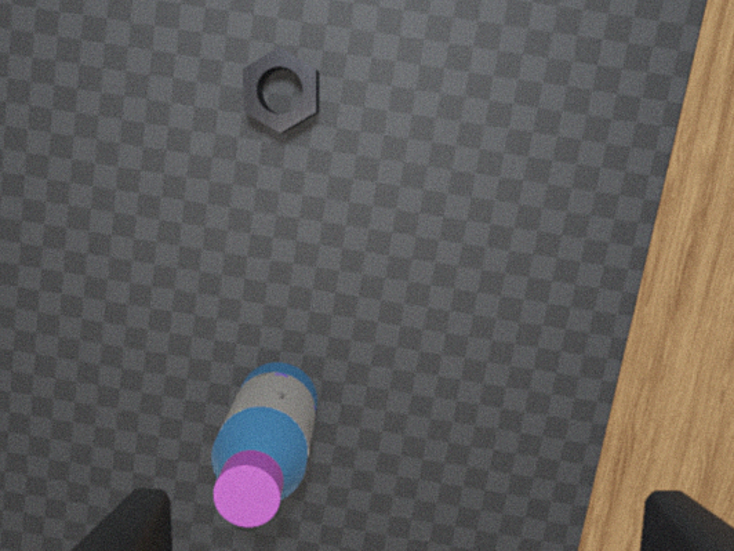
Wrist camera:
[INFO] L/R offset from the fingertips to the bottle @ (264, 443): left 4.7 cm
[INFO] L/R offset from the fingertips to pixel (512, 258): right 8.7 cm
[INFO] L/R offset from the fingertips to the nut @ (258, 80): left 5.4 cm
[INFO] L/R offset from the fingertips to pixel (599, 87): right 13.0 cm
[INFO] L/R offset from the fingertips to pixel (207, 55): left 8.5 cm
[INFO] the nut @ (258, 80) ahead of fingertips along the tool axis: 24.7 cm
